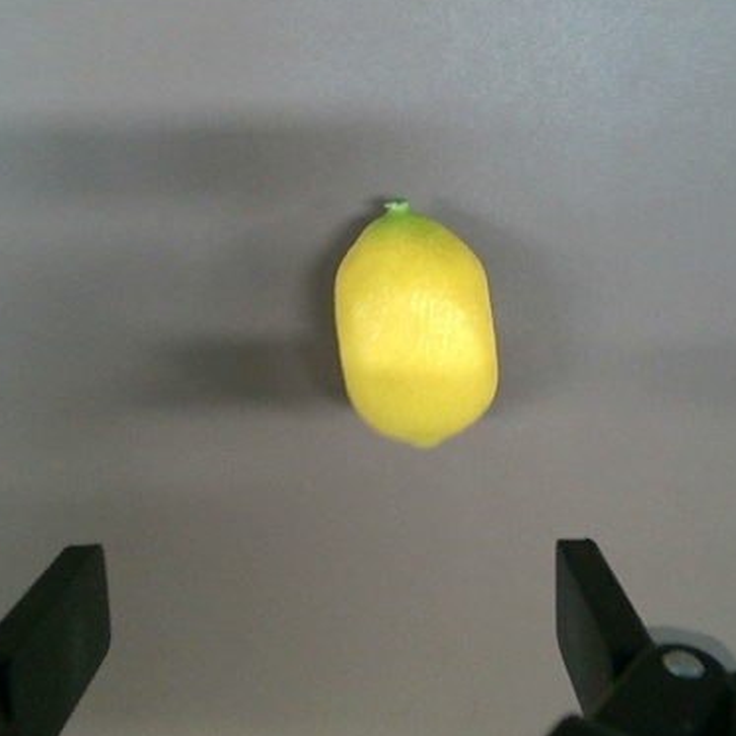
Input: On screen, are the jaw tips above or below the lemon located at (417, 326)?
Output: below
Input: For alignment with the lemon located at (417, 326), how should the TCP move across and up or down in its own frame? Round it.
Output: 2 cm to the right and 3 cm up
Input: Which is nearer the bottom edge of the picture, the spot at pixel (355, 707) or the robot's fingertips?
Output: the spot at pixel (355, 707)
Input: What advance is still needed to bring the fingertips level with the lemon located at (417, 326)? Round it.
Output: about 10 cm
